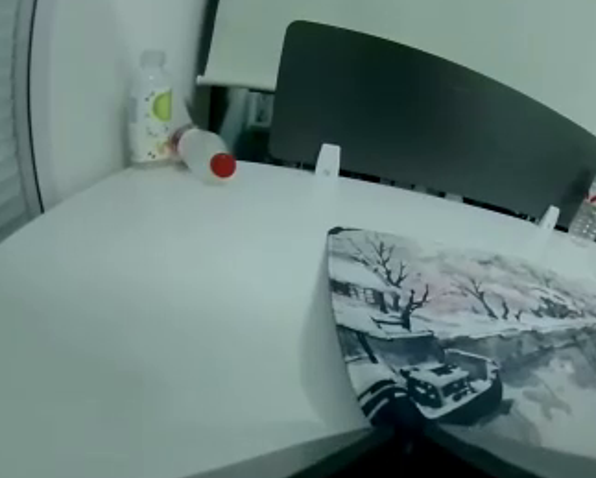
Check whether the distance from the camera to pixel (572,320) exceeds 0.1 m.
Yes.
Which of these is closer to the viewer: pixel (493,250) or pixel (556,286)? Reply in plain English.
Pixel (493,250) and pixel (556,286) differ in depth, and the closer of them is pixel (556,286).
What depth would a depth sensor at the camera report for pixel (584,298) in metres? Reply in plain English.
The distance from the camera to pixel (584,298) is 0.223 m.
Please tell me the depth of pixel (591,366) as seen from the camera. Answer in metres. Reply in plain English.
Measured from the camera, pixel (591,366) is 0.126 m away.
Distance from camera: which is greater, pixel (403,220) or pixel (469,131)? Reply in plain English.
Between pixel (403,220) and pixel (469,131), the one lying at greater depth is pixel (469,131).
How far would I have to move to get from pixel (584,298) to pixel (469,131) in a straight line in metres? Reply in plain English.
From pixel (584,298) to pixel (469,131) it is 0.365 m.
